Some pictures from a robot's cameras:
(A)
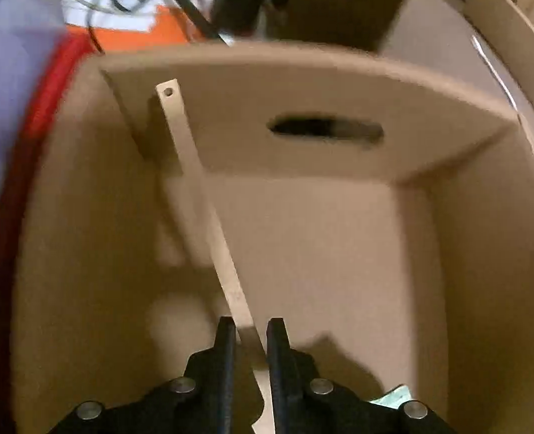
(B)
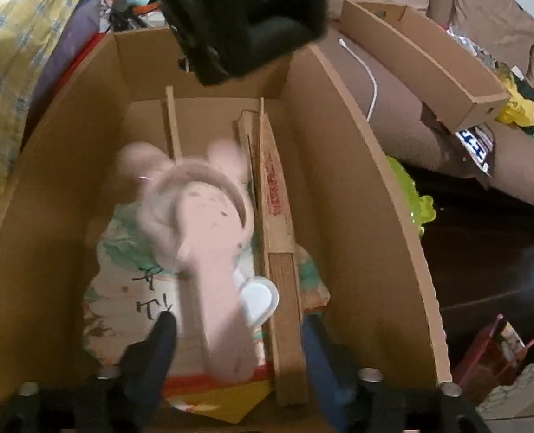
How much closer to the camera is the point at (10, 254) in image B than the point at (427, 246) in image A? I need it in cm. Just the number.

10.1

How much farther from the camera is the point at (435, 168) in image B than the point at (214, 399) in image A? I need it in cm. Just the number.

46.1

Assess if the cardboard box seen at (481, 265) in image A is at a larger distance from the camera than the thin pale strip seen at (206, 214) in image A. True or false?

True.

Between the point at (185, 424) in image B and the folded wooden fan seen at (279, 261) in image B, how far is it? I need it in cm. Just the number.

14.8

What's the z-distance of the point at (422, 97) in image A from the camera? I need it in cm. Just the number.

14.3

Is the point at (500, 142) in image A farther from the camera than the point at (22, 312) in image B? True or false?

True.

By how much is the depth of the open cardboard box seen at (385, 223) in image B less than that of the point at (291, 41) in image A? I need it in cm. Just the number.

6.6

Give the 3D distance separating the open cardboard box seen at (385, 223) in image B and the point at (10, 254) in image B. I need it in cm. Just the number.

22.0

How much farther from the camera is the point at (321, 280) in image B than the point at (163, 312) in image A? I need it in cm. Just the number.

6.4

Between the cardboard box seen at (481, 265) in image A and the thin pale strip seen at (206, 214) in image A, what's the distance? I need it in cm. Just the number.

16.5

